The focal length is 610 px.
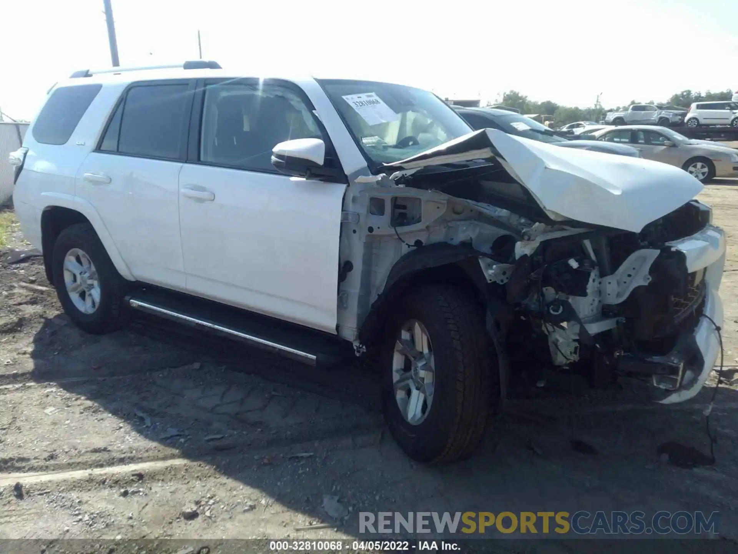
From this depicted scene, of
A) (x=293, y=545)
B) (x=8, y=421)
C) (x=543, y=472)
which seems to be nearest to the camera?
(x=293, y=545)

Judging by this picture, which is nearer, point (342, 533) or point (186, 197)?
point (342, 533)

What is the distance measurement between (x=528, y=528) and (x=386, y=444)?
95 centimetres

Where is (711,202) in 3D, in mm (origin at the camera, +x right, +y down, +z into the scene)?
(7218, -1568, 12781)

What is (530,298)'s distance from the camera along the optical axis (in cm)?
293

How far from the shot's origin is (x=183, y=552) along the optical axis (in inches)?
107

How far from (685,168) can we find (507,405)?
15634mm

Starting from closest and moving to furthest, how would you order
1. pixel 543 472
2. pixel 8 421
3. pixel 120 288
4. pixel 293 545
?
pixel 293 545
pixel 543 472
pixel 8 421
pixel 120 288

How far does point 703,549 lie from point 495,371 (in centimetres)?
117

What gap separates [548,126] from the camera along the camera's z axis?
16.4 metres

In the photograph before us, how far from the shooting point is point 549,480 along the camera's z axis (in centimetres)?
318

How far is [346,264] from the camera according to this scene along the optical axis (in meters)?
3.48

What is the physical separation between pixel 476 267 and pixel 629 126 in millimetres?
15716

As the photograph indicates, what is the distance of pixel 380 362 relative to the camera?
159 inches

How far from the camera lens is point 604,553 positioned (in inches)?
105

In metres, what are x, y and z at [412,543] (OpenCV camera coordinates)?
(0.20, 1.22, 2.77)

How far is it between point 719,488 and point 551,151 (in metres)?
1.92

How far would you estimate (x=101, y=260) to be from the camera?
489 cm

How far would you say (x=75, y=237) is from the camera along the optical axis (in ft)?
16.5

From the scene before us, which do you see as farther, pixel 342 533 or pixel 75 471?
pixel 75 471

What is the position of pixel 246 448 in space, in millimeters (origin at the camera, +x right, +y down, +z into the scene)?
(-711, 996, 3533)

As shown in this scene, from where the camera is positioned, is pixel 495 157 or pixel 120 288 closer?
pixel 495 157

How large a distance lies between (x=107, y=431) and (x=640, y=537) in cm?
304
